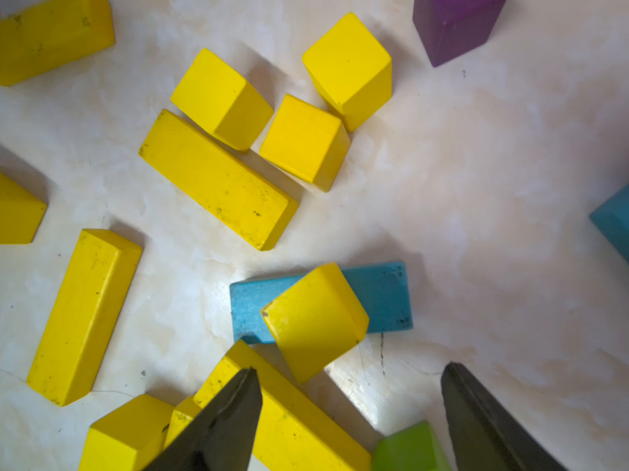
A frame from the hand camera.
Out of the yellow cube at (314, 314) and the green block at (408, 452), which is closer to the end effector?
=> the yellow cube
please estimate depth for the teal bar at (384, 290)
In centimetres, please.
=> 12.6 cm
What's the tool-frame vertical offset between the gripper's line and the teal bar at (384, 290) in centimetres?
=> up by 0.7 cm
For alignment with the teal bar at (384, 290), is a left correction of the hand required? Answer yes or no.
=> no
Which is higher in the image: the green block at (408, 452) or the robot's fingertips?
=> the robot's fingertips
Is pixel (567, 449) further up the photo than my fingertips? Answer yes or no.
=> no
